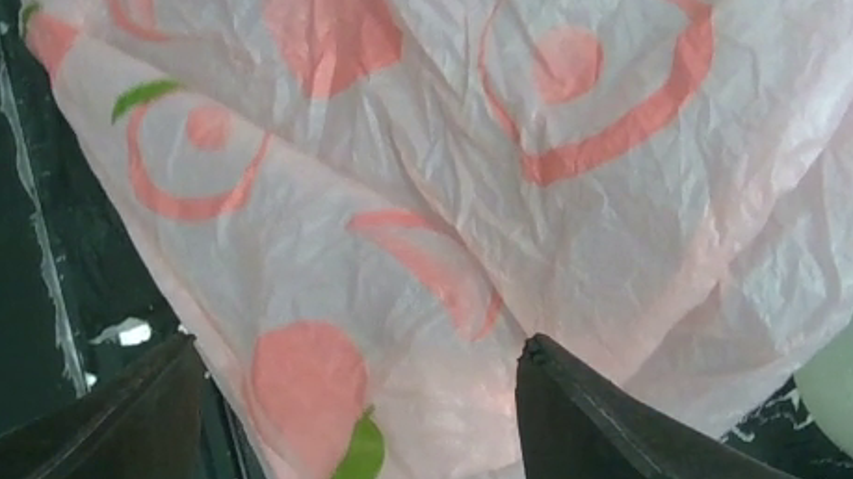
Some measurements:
* **the pink plastic bag at (526,62) left-right relation to gripper:** right
* **lens-to-pink plastic bag at (526,62) distance:** 9.7 in
